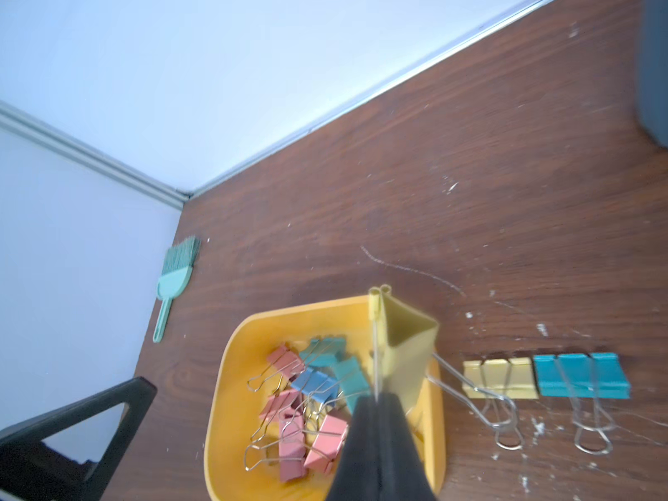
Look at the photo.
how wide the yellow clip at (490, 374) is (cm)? 2.5 centimeters.
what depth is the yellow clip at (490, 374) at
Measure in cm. 22.4 centimeters.
